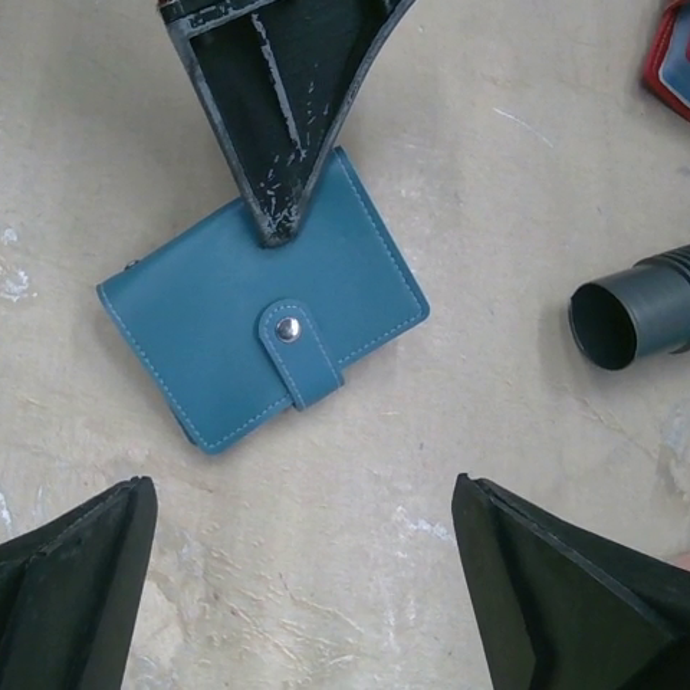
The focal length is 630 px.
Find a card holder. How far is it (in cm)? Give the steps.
Position in the image: (249, 319)
Edges: (153, 377), (387, 231)
Span in the image = √((387 - 153)² + (377 - 231)²) = 276 px
Real span ≈ 10.3 cm
Distance = focal length · real span / span in the image = 630 · 10.3 / 276 = 23.5 cm
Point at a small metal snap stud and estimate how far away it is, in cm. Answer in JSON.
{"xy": [286, 329], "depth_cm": 23.0}
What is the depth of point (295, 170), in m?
0.214
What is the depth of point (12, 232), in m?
0.248
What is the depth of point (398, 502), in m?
0.263
